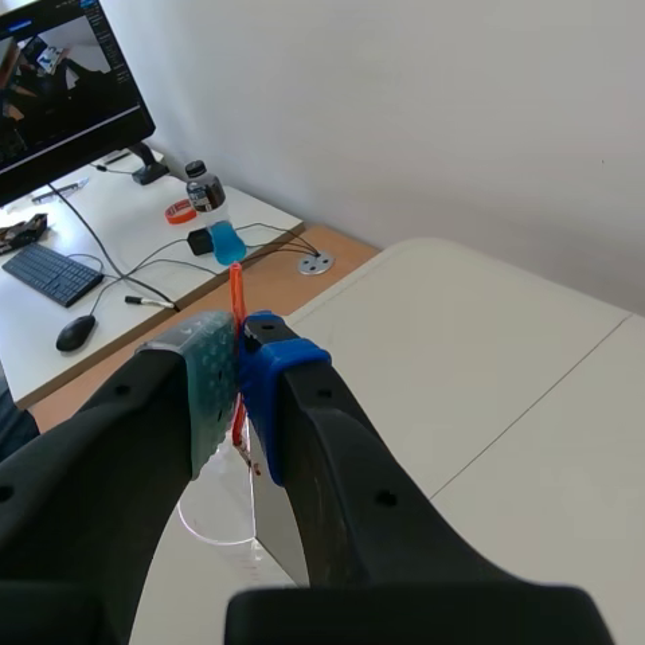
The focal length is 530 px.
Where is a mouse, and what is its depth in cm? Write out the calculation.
Position in the image: (74, 335)
Edges: (60, 350), (93, 316)
Size in the image = √((93 − 60)² + (350 − 316)²) = 47 px
Actual size ≈ 9.6 cm
Depth = focal length × actual size ÷ size in the image = 530 × 9.6 ÷ 47 = 108.3 cm
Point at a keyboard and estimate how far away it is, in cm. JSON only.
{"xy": [62, 278], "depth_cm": 128.8}
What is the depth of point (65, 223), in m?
1.57
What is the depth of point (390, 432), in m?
0.46
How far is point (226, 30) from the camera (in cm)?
105.0
